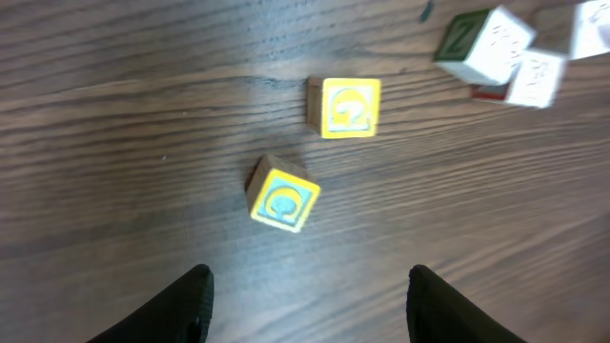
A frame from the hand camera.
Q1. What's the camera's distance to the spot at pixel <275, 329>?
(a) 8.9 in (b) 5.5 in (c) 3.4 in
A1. a

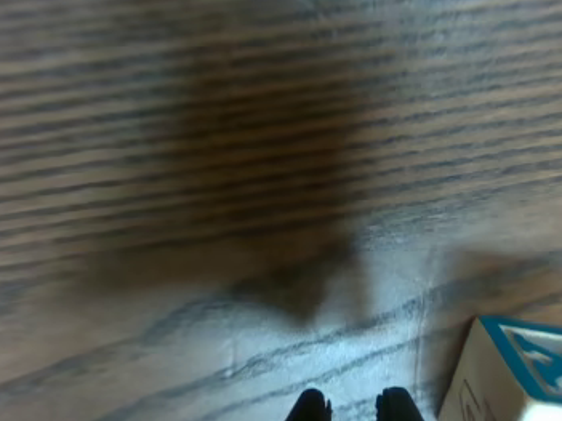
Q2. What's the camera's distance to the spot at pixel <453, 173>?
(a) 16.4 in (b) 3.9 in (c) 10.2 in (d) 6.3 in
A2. b

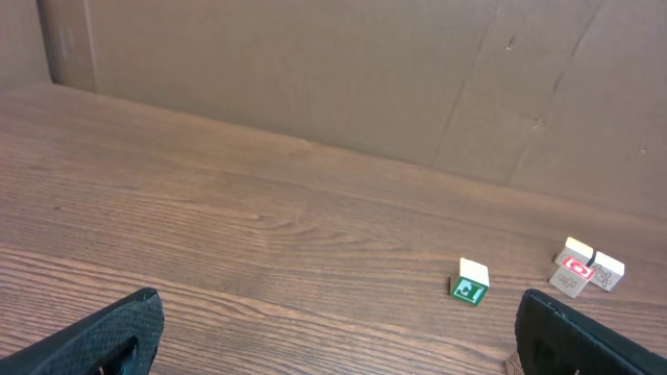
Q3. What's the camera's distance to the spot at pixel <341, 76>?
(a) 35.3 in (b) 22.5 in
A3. b

